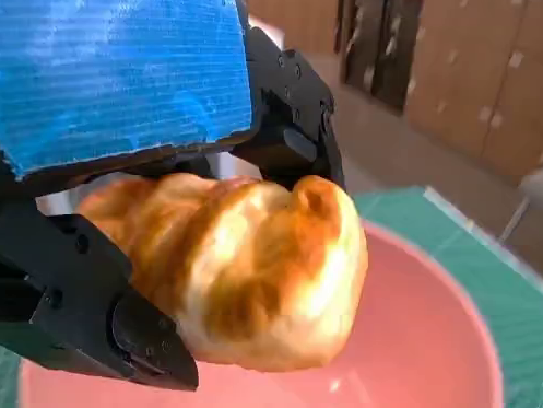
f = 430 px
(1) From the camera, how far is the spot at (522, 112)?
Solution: Somewhere near 194.5 cm.
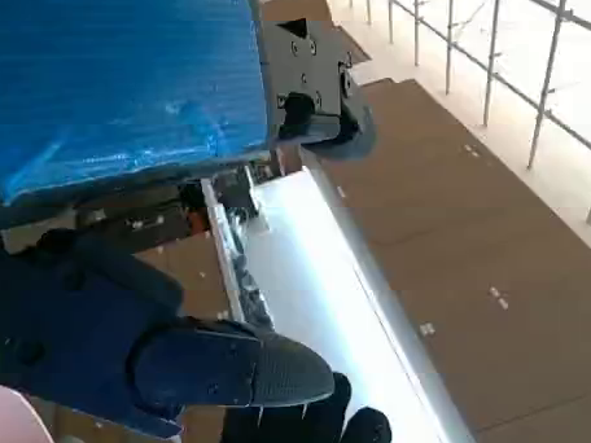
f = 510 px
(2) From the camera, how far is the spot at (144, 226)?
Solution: Somewhere near 306.2 cm.
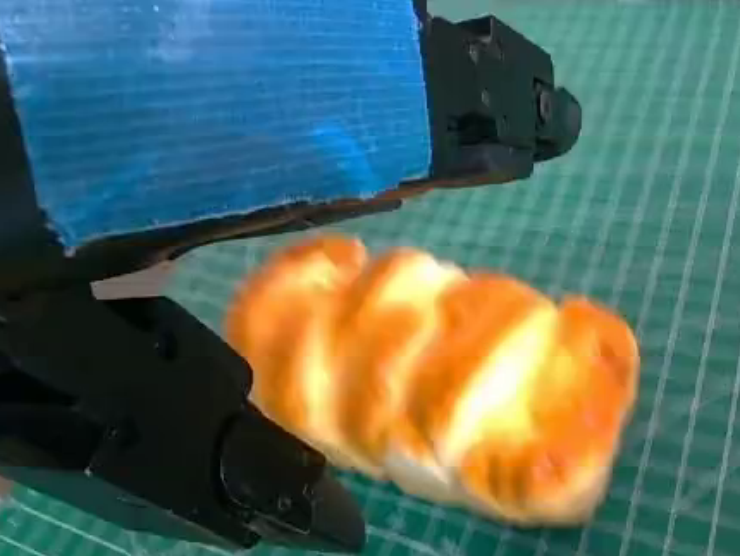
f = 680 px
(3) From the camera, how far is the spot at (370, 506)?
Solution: Somewhere near 18.5 cm.
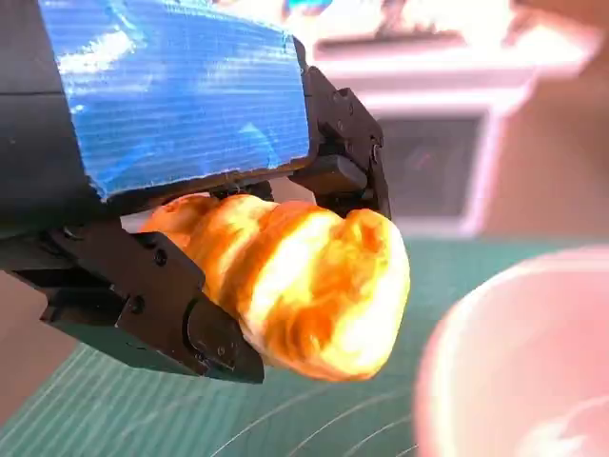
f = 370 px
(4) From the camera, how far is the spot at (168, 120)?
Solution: Somewhere near 6.2 cm.
